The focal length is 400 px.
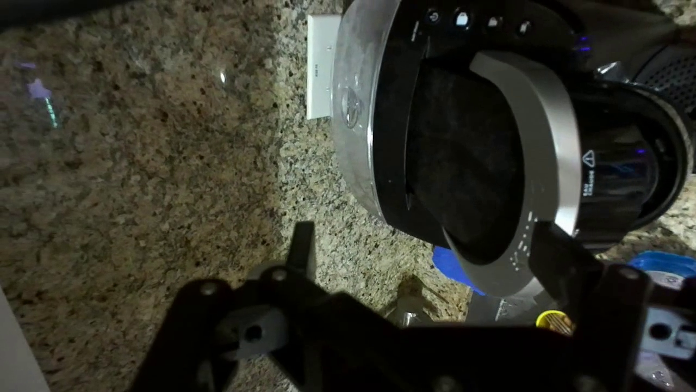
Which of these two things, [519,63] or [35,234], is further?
[35,234]

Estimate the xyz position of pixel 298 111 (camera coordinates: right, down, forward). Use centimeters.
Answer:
(-6.1, -10.0, 46.8)

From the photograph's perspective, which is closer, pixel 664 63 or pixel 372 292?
pixel 664 63

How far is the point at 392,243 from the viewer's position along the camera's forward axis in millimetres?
721

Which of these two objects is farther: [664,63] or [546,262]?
[664,63]

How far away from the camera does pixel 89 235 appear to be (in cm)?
37.1

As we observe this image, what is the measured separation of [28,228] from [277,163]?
0.241 metres

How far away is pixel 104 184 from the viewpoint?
0.361m

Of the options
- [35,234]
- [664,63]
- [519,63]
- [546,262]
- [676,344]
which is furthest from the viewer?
[664,63]

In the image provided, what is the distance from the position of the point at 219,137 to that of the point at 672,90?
456 millimetres

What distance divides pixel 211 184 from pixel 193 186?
20 mm

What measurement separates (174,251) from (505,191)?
34.9 centimetres

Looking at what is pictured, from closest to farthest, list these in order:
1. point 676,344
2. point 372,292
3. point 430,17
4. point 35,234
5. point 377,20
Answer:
point 676,344
point 430,17
point 377,20
point 35,234
point 372,292

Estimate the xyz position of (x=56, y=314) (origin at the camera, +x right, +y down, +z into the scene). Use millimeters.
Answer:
(-280, 112, 381)

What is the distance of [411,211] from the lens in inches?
13.18

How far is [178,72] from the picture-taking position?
36.4 centimetres

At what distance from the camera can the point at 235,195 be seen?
0.456 metres

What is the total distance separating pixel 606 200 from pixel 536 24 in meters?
0.111

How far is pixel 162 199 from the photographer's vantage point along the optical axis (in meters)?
0.402

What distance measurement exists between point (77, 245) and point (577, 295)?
0.403 meters

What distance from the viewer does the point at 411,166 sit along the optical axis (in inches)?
12.23

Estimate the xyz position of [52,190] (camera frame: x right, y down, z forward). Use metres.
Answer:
(-0.252, -0.005, 0.337)

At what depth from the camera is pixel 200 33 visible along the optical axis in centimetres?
36.3
